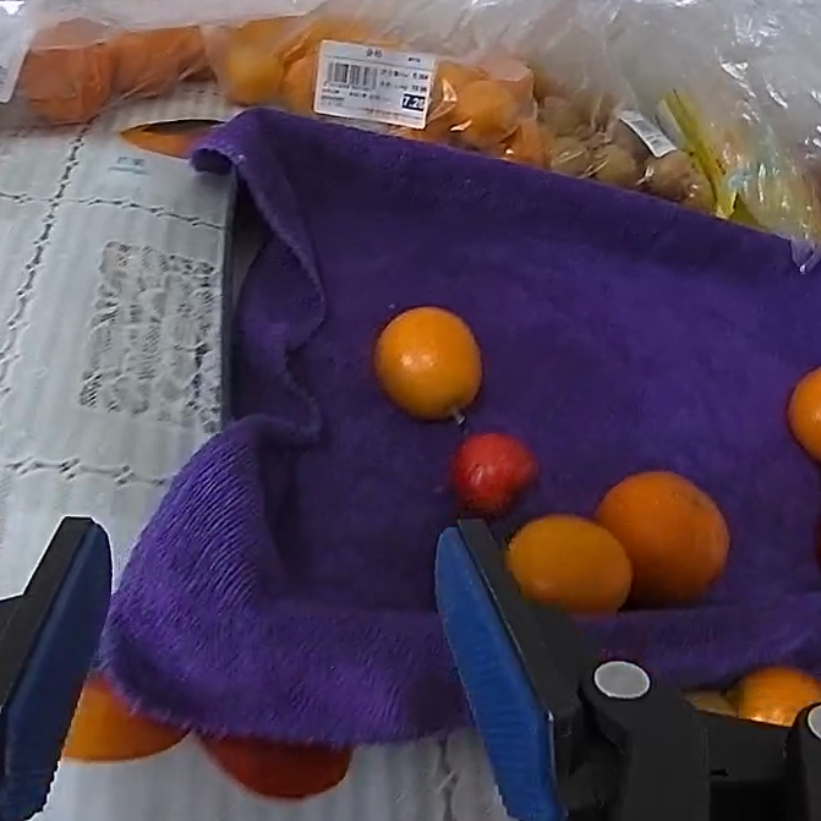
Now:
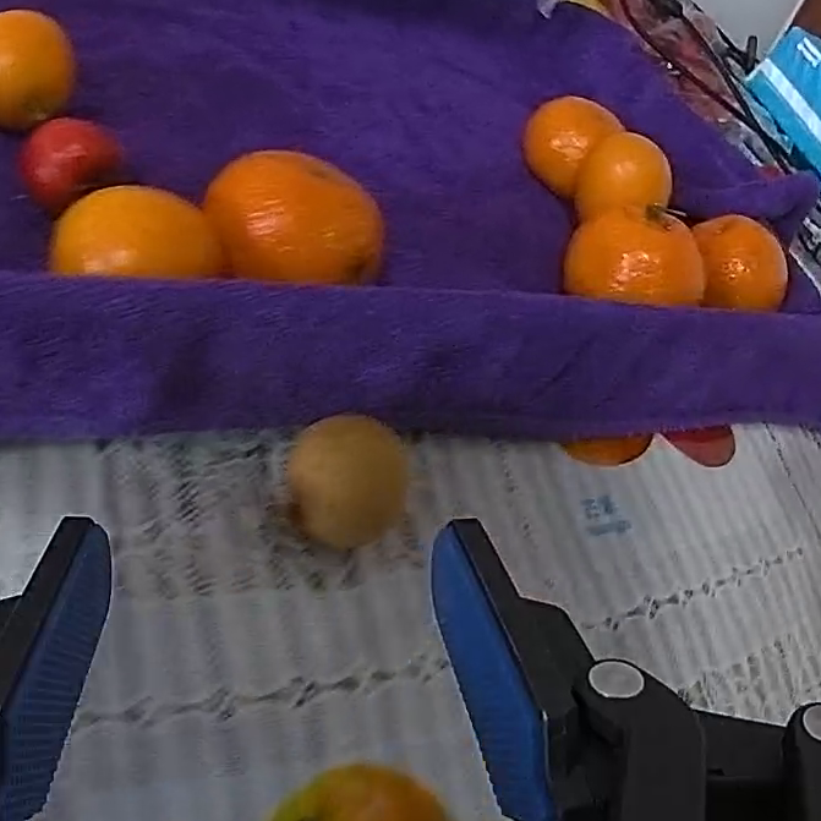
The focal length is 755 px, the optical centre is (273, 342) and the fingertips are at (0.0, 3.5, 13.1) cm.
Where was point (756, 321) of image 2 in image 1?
out of view
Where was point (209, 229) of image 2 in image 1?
[626, 560]
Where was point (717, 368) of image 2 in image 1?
out of view
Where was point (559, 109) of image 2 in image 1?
[819, 380]
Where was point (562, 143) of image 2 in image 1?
out of view
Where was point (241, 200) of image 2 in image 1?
[636, 525]
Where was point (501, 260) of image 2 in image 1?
[778, 533]
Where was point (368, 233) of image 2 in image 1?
[720, 550]
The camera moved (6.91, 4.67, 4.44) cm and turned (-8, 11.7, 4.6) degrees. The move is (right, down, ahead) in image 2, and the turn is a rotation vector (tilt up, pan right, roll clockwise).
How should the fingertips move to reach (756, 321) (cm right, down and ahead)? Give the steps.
Match in image 1: out of view, so can't triangulate
Depth ≈ 19.0 cm
Right of the camera ≈ 14.3 cm
Down from the camera ≈ -0.6 cm
From the fingertips = (right, down, depth) − fingertips = (14.3, -0.6, 19.0) − (0.0, 3.5, 13.1) = (14.3, -4.1, 5.9) cm
Between the fingers? no
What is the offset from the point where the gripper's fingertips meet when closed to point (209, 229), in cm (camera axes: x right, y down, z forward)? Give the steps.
Match in image 1: (626, 560)
Lens distortion: too large to triangulate
Depth ≈ 15.3 cm
Right of the camera = (x − centre x) × depth ÷ focal length = (209 − 273) × 15.3 ÷ 755 = -1.3 cm
Down from the camera = (y − centre y) × depth ÷ focal length = (229 − 342) × 15.3 ÷ 755 = -2.3 cm
From the fingertips = (right, down, depth) − fingertips = (-1.3, -2.3, 15.3) − (0.0, 3.5, 13.1) = (-1.3, -5.8, 2.2) cm
Between the fingers? no
